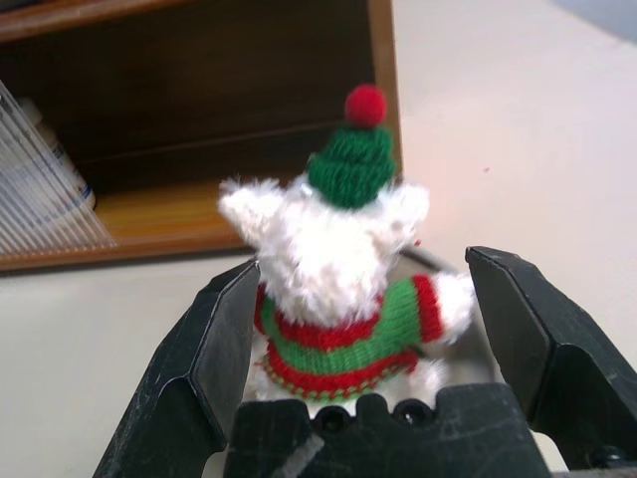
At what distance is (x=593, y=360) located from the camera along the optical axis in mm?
63

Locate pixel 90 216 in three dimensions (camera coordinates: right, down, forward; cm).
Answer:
(-18.9, -2.0, 32.8)

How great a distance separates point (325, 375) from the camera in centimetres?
17.1

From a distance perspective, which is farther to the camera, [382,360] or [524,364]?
[382,360]

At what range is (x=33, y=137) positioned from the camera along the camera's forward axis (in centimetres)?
28.3

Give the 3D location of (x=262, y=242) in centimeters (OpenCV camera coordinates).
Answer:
(-2.2, 0.1, 16.8)

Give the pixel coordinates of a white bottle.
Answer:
(50, 170)

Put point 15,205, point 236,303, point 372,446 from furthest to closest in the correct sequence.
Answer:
point 15,205 → point 236,303 → point 372,446

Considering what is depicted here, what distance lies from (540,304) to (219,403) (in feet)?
0.214

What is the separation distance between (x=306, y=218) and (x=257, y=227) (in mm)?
25

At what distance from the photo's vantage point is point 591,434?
6.5 cm

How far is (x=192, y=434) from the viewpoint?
71 millimetres

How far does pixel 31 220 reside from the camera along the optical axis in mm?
316

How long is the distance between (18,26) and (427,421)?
10.68 inches

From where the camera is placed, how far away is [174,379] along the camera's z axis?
0.220 feet

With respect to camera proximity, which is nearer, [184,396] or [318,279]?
[184,396]

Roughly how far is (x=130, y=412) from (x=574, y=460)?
0.252ft

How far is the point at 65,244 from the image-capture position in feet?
1.083
